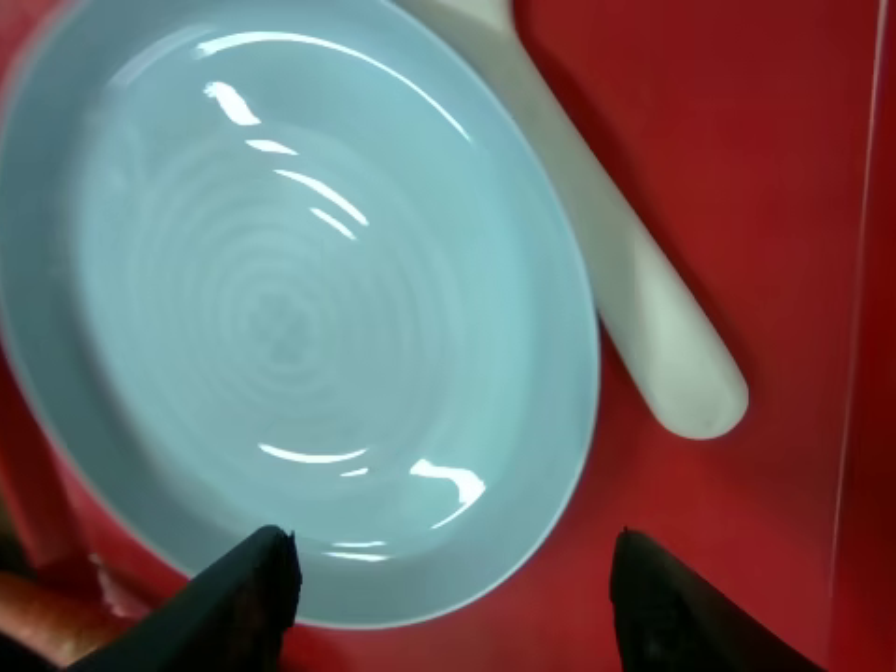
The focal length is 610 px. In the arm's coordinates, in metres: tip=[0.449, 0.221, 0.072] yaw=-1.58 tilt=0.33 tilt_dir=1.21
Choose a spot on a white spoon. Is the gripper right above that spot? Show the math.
White spoon: at (641, 318)
Going straight down, the gripper lands at: (529, 393)
Offset right in the image ≈ 0.025 m
Offset up in the image ≈ 0.023 m
Image right, in the arm's axes = (cos(yaw), sin(yaw)) = (cos(-1.58), sin(-1.58)) = (-0.009, -1.000)
Image up, in the arm's axes = (-sin(yaw), cos(yaw)) = (1.000, -0.009)
Move = offset right * image right + offset up * image up = 0.025 * (-0.009, -1.000) + 0.023 * (1.000, -0.009) = (0.023, -0.025) m
Goal = tip + move = (0.449, 0.221) + (0.023, -0.025) = (0.472, 0.196) m
Distance to move = sqrt(0.023^2 + (-0.025)^2) = 0.034 m
Lined up (within 0.02 m)? 0.034 >= 0.02, so no
